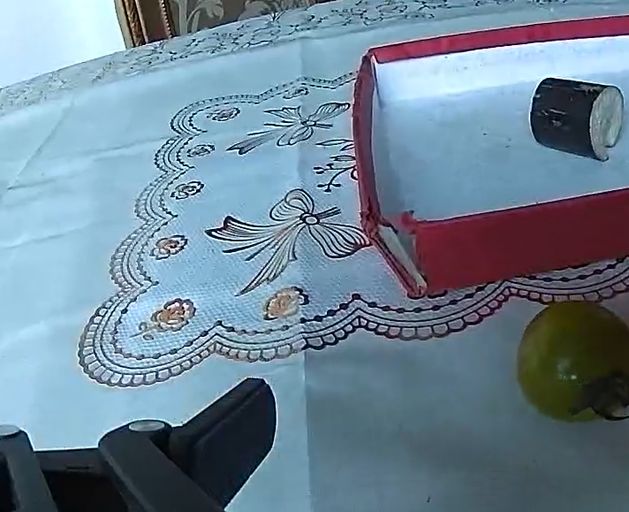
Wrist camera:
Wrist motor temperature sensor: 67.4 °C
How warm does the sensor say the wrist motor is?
The sensor says the wrist motor is at 67.4 °C.
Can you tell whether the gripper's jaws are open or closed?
I can't tell for certain, because only part of the gripper is in view.
Guess how far the patterned tablecloth near (26, 216) is from the lens. (Unit: centimeters)
36.1
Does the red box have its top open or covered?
Open at the top
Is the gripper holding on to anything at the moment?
No, nothing visible
Find the depth of the spot at (584, 240). (Unit: centimeters)
20.8
